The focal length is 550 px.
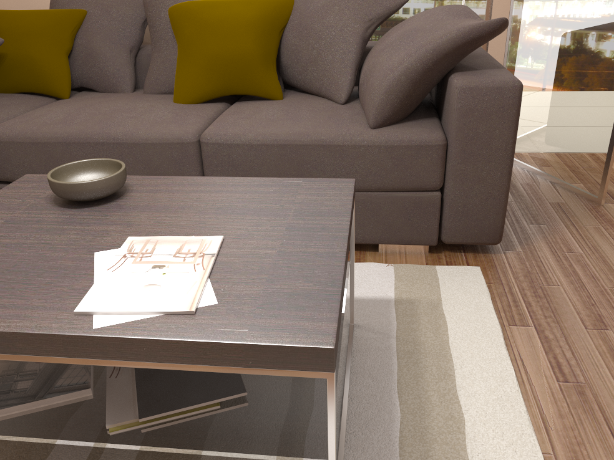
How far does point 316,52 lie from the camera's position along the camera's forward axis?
264 cm

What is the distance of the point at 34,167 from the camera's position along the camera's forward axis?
2459mm

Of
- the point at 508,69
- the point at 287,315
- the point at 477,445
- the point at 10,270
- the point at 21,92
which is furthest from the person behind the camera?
the point at 508,69

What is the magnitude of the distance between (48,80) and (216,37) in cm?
101

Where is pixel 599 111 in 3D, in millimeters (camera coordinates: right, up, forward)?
(1475, 595, 2782)

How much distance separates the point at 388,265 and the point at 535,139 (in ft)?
4.96

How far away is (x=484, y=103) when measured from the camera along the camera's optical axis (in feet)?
6.94

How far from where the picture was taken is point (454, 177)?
7.41ft

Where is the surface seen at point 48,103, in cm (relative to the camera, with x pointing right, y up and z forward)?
(-139, 68, 298)

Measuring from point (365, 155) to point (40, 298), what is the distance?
4.67 ft

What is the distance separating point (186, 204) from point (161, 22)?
1.75 metres

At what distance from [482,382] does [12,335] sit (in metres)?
1.29

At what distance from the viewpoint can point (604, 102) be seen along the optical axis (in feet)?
9.01

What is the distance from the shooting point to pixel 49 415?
4.10 ft

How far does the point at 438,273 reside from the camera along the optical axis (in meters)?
2.29

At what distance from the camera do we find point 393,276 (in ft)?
7.45

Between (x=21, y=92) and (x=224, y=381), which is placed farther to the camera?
(x=21, y=92)

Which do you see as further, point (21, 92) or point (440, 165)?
point (21, 92)

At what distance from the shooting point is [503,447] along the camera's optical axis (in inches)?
57.3

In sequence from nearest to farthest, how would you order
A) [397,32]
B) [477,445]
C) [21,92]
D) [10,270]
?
1. [10,270]
2. [477,445]
3. [397,32]
4. [21,92]

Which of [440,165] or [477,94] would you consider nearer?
[477,94]

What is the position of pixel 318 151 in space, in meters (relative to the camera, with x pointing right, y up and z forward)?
(0.05, 0.32, 2.27)

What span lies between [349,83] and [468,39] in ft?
1.97
